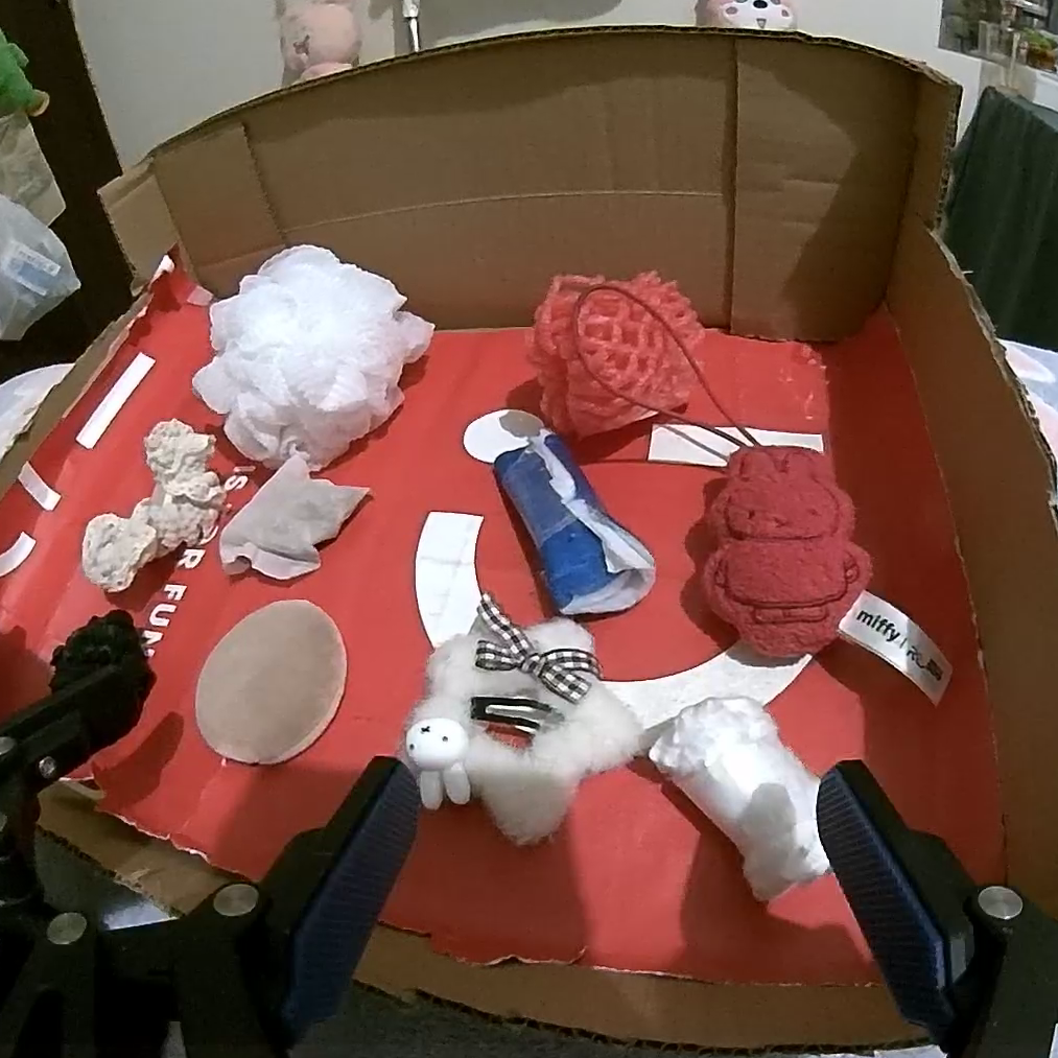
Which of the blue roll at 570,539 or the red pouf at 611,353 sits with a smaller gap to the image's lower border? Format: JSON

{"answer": "the blue roll"}

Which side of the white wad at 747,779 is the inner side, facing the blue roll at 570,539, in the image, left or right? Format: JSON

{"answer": "left"}

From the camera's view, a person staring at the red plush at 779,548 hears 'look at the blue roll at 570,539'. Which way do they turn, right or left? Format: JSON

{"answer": "left"}

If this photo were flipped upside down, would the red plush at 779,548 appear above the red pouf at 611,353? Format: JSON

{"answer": "yes"}

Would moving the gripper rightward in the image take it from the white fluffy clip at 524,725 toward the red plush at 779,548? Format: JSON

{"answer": "yes"}

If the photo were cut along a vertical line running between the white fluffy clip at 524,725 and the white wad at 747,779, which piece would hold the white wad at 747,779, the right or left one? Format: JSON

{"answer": "right"}

